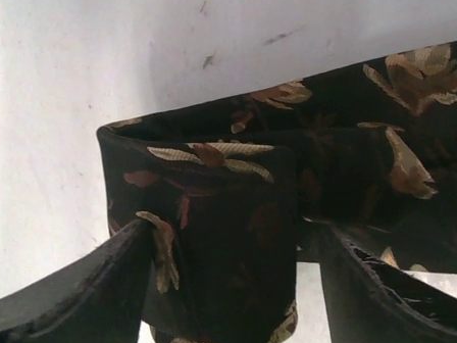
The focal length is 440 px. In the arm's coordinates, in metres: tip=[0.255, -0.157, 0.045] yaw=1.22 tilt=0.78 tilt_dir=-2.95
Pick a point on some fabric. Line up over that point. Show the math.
Fabric: pixel (388, 147)
Going straight down, the gripper lands at: (232, 236)
Offset right in the picture ≈ 0.045 m
Offset up in the picture ≈ 0.030 m
Picture right, in the arm's axes = (cos(yaw), sin(yaw)) = (cos(1.22), sin(1.22)) = (0.344, 0.939)
Picture up, in the arm's axes = (-sin(yaw), cos(yaw)) = (-0.939, 0.344)
Move = offset right × picture right + offset up × picture up = 0.045 × (0.344, 0.939) + 0.030 × (-0.939, 0.344) = (-0.013, 0.053) m
Target = tip + move = (0.255, -0.157) + (-0.013, 0.053) = (0.242, -0.104) m
Distance to move = √((-0.013)² + 0.053²) = 0.055 m
Lined up before moving (within 0.02 m)? 0.055 ≥ 0.02, so no
